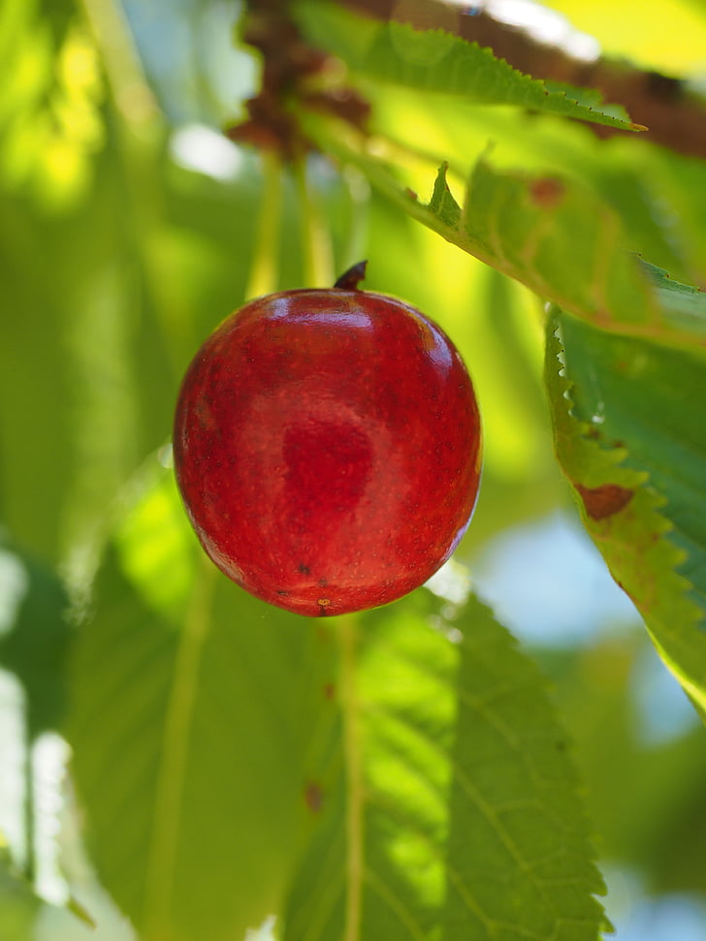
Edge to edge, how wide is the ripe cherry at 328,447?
0.020 m.
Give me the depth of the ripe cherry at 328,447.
0.100 m.
